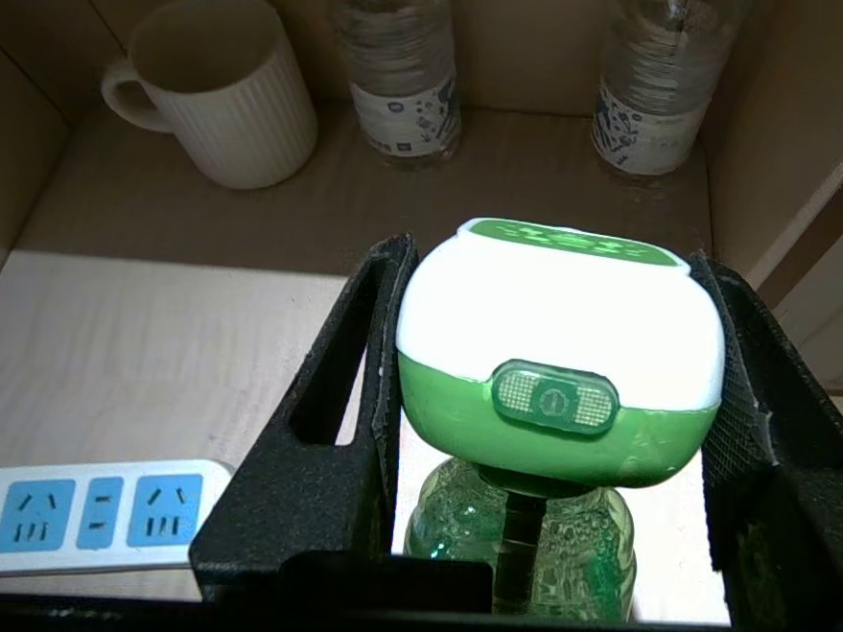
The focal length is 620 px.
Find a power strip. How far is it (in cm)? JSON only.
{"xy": [66, 518], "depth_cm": 31.9}
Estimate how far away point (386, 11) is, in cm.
34.1
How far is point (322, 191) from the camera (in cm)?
46.0
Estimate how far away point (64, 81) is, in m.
0.463
